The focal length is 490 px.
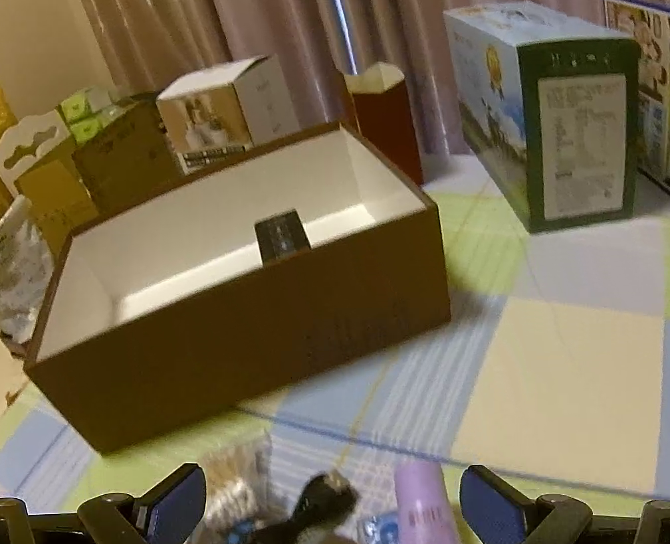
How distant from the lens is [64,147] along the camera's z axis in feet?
4.45

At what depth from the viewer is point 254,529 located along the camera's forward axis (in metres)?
0.28

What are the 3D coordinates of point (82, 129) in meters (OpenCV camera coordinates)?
(-0.775, -0.473, 1.372)

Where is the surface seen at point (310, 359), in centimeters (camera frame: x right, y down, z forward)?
(-1.9, 7.0, 39.2)

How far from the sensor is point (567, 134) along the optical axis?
1.365 feet

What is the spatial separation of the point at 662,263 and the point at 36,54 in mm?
2039

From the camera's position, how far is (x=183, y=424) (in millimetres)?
392

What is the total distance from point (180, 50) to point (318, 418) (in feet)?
5.54

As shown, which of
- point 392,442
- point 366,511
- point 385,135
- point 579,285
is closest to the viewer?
point 366,511

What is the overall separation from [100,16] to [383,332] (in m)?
1.88

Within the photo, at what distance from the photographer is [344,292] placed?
36.6cm

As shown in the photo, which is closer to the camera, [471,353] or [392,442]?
[392,442]

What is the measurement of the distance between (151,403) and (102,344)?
0.07m

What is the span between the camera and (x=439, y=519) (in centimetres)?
22.9

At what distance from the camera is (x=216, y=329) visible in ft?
1.15

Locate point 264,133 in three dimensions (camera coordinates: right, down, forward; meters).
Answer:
(-0.093, -0.188, 0.647)

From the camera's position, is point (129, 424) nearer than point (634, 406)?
No

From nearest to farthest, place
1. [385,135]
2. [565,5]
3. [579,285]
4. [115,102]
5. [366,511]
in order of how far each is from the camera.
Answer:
1. [366,511]
2. [579,285]
3. [385,135]
4. [565,5]
5. [115,102]

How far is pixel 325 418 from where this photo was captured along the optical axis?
367 millimetres

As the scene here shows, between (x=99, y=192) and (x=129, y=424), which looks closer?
(x=129, y=424)

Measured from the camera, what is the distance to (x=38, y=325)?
0.37m

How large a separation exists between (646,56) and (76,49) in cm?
200.0

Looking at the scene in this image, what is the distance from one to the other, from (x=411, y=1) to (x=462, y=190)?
0.94 metres
